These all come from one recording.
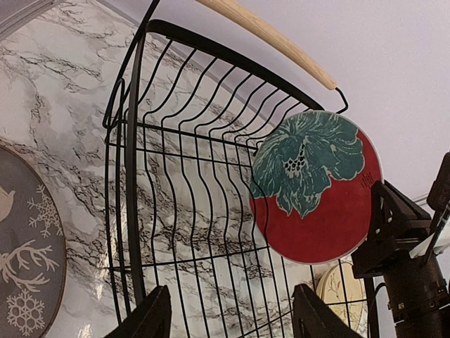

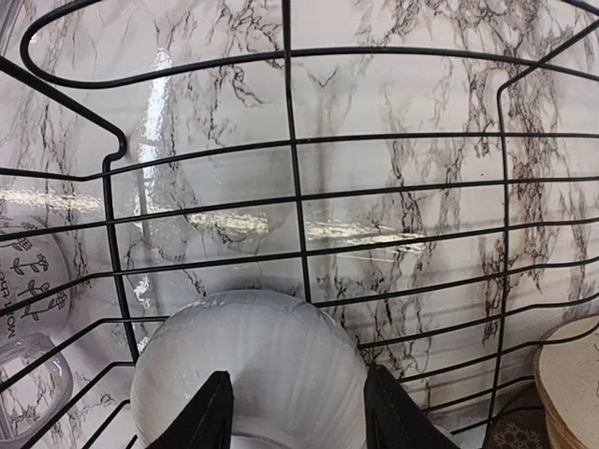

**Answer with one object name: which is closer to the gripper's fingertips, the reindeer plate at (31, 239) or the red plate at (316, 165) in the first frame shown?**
The reindeer plate

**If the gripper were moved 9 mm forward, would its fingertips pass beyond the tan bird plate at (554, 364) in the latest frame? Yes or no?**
No

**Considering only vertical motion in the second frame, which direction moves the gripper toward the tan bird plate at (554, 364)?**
Down

